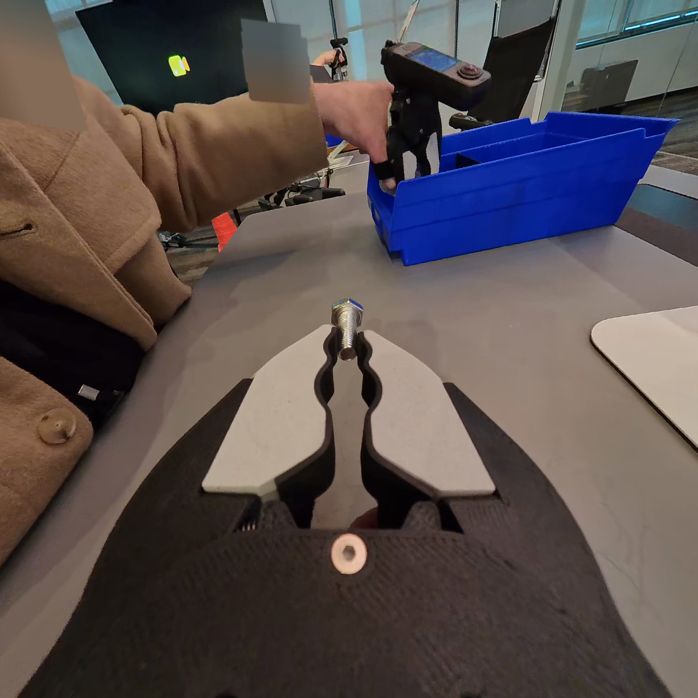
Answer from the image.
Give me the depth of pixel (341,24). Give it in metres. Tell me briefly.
Estimated at 3.655 m.
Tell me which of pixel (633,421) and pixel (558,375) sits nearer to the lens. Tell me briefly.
That's pixel (633,421).
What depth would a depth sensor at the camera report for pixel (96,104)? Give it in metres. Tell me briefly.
It's about 0.292 m away.
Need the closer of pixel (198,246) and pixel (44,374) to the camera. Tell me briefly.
Pixel (44,374) is nearer the lens.
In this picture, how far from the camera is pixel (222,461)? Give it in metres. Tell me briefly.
Approximately 0.070 m.
